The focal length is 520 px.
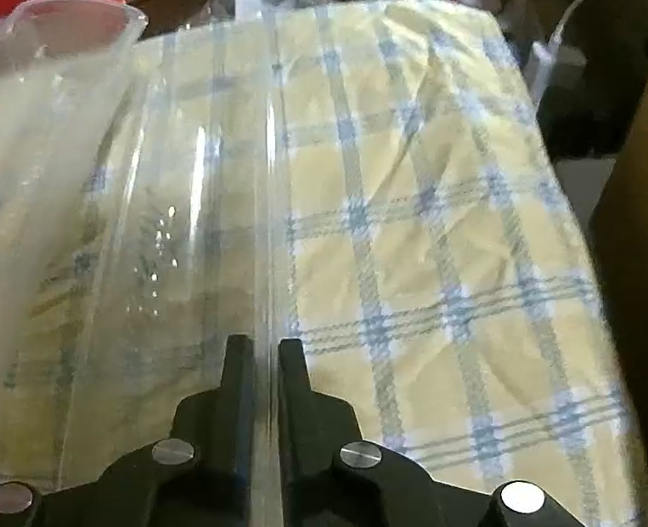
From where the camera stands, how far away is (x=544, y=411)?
6.21 inches

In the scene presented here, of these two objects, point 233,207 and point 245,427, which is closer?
point 245,427

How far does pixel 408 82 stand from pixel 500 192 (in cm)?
7.3

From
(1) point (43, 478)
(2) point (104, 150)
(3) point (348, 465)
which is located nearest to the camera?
(3) point (348, 465)

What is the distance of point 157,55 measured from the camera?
26.6cm

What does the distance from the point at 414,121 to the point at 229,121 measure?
0.085 metres

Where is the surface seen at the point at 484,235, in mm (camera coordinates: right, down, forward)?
(61, -10, 191)

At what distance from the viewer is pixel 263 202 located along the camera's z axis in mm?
211

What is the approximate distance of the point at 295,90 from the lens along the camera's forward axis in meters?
0.239

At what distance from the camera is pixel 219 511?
72 mm

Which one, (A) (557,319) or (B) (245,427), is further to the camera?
(A) (557,319)

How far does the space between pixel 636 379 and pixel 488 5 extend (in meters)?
0.494

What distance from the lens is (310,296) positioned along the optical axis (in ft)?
0.620

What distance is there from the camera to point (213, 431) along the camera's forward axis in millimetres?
88

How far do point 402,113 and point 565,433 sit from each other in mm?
149

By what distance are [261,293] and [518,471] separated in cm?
11.1

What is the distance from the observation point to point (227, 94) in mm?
243

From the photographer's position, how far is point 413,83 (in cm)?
23.3

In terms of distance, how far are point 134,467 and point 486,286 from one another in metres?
0.140

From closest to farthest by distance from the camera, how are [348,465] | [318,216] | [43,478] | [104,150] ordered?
[348,465] → [43,478] → [318,216] → [104,150]

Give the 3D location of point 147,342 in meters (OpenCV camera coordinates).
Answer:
(-0.065, 0.030, 0.186)

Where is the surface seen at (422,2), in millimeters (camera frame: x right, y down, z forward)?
(59, -145, 266)

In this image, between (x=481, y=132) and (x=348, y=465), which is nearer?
(x=348, y=465)
